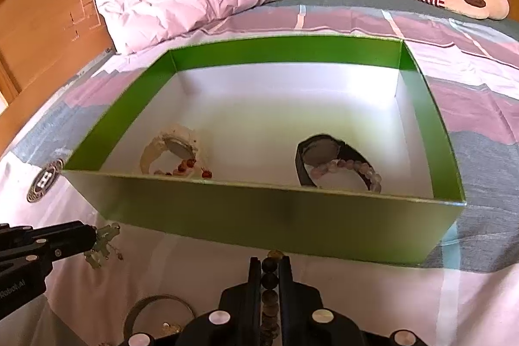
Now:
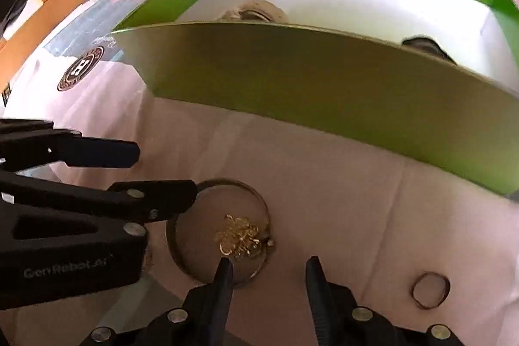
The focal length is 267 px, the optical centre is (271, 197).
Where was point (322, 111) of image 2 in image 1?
[228, 232]
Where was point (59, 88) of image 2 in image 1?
[29, 199]
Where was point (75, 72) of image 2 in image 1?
[41, 184]
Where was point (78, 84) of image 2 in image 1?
[44, 198]
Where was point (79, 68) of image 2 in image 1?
[44, 181]
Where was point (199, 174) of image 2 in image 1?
[143, 291]
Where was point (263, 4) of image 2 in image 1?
[180, 131]
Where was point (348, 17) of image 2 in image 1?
[263, 119]
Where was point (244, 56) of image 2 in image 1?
[157, 198]
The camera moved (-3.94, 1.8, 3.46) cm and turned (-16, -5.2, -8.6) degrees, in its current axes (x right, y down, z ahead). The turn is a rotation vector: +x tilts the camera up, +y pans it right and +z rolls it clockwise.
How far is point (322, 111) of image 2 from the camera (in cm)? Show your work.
In image 1: (228, 232)
Lens distortion: small
Without the rotation = (228, 232) rotated by (16, 5.2, 8.6) degrees = (253, 152)
Parallax in x = 253 - 322 = -69 px
Pixels from centre = 253 - 271 = -18 px
Depth = (focal length * move right - pixels from centre * move ahead) / parallax = (267 * (-3.94) - (-18) * 3.46) / (-69) = (-1051.98 - (-62.28)) / (-69) = -989.7 / (-69) = 14.3 cm
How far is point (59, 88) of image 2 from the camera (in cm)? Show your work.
In image 1: (29, 199)
Lens distortion: too large to triangulate
Depth by eye ≈ 24.5 cm
